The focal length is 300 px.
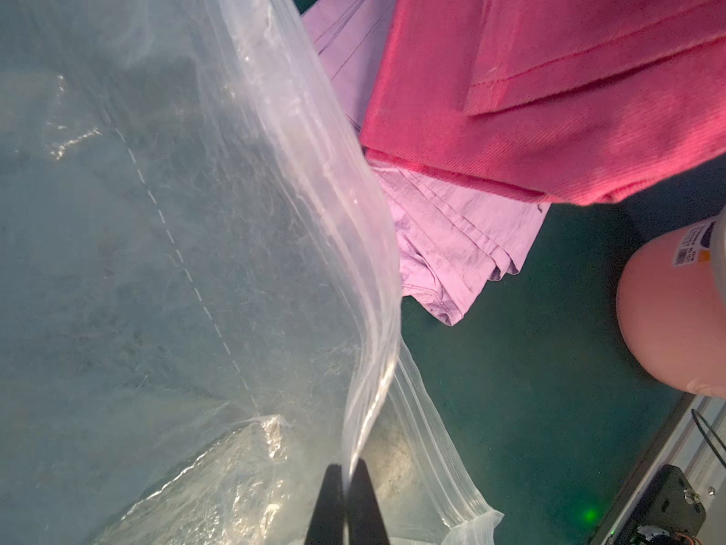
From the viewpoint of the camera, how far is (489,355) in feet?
0.992

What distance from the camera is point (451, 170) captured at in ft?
0.621

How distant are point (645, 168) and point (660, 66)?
3.7 cm

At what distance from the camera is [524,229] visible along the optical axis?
30.6cm

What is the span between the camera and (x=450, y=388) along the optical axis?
284 mm

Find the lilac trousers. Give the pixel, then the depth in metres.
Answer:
[446, 226], 0.274 metres

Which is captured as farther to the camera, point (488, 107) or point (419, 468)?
point (419, 468)

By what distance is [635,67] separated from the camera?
0.136 metres

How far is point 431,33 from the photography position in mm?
200

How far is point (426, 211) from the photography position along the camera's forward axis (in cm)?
26.8

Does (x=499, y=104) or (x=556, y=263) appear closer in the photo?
(x=499, y=104)

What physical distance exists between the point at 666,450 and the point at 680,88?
418 mm

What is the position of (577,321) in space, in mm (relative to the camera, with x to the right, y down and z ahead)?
(233, 51, 345)

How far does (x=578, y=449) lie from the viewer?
0.325m

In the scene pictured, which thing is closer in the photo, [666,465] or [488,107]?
[488,107]

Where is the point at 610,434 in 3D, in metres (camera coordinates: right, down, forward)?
(0.268, 0.165, 0.341)

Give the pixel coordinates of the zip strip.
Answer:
[436, 448]

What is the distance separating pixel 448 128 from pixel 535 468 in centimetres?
30.9

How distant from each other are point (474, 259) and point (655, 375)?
0.868 feet
